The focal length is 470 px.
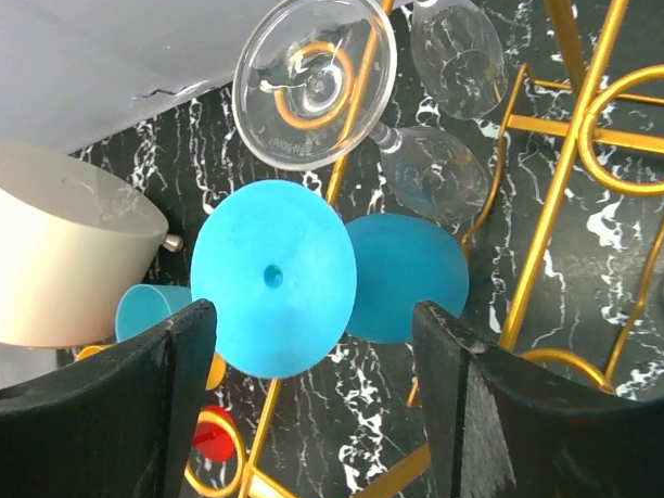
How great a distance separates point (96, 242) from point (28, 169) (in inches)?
5.22

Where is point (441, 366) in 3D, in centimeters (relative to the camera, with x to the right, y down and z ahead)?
(2.5, 2.7, 10.9)

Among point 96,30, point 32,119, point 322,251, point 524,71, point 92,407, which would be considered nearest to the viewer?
point 92,407

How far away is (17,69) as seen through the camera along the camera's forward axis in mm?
618

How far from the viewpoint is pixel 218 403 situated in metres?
0.628

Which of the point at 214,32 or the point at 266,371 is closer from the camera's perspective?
the point at 266,371

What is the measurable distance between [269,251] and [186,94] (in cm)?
59.5

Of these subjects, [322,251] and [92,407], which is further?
[322,251]

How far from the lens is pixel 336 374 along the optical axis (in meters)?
0.542

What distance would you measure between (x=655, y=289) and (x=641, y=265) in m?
0.023

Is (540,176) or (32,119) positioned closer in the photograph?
(540,176)

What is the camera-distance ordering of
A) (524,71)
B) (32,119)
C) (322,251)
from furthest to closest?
1. (32,119)
2. (524,71)
3. (322,251)

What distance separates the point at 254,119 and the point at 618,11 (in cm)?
12.5

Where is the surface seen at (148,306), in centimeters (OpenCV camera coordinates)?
(-19.6, 6.1, 50.1)

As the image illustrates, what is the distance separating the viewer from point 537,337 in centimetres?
43.7

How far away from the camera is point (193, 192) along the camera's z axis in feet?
2.235

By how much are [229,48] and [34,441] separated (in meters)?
0.631

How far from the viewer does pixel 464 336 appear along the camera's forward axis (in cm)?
10.9

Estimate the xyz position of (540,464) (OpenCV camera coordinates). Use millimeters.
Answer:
(26, 27, 59)

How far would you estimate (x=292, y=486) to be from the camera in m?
0.561

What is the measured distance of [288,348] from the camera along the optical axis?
0.173 m

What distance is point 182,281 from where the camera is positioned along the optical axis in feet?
2.224

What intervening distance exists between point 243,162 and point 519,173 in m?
0.355
